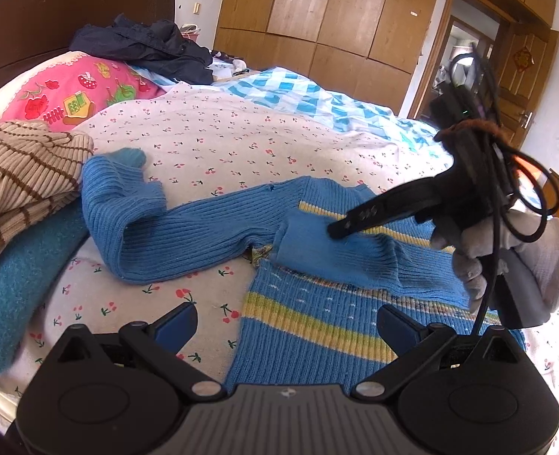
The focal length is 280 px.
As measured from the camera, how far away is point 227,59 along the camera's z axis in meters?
1.150

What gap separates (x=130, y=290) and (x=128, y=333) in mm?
130

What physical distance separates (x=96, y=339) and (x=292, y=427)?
2.98 inches

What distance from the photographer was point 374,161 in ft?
1.619

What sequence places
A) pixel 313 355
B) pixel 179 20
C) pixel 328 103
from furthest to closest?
pixel 179 20
pixel 328 103
pixel 313 355

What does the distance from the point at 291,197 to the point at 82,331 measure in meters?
0.287

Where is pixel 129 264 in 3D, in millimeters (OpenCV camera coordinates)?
(-119, 28, 198)

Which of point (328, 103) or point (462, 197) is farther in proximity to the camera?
point (328, 103)

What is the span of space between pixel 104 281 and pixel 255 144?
1.072 feet

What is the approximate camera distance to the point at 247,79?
103.7 cm

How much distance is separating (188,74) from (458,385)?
86.8cm

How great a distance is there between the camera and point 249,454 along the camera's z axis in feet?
0.125

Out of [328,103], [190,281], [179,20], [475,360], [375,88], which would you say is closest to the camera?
[475,360]

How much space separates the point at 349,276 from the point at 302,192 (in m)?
0.137

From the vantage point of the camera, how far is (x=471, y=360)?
0.198 ft

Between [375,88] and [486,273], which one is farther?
[375,88]

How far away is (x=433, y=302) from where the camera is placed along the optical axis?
0.813ft

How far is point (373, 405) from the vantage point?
1.98 inches

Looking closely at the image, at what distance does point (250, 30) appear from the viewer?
6.185ft

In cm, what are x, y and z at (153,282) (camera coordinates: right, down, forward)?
(-10.1, 4.3, 20.4)

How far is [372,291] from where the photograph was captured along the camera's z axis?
24.5 cm

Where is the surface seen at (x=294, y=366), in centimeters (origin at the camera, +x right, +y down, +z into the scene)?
(1.0, 9.5, 17.4)
